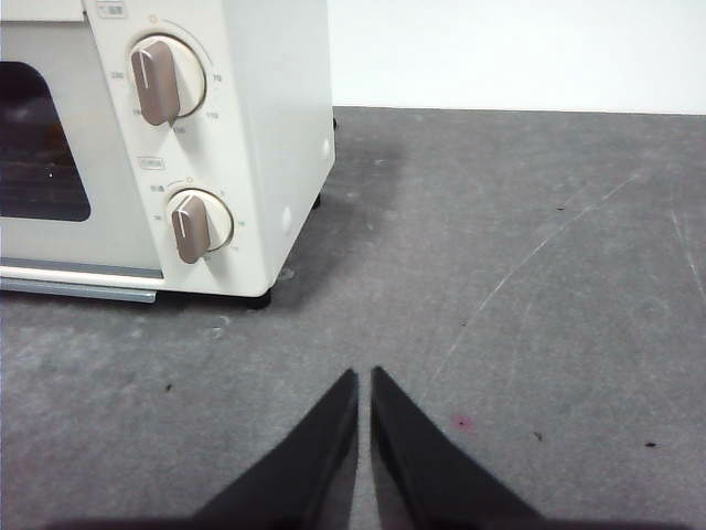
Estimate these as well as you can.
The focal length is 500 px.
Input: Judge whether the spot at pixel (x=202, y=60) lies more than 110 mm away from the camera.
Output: yes
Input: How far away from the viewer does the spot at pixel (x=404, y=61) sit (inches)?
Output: Looks like 26 in.
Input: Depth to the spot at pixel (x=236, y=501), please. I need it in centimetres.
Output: Somewhere near 7 cm.
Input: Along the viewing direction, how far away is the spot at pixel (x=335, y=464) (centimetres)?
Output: Around 8 cm.
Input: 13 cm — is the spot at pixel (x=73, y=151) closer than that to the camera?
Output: no
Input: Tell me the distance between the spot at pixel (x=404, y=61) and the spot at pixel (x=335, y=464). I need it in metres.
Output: The distance is about 0.66 m.
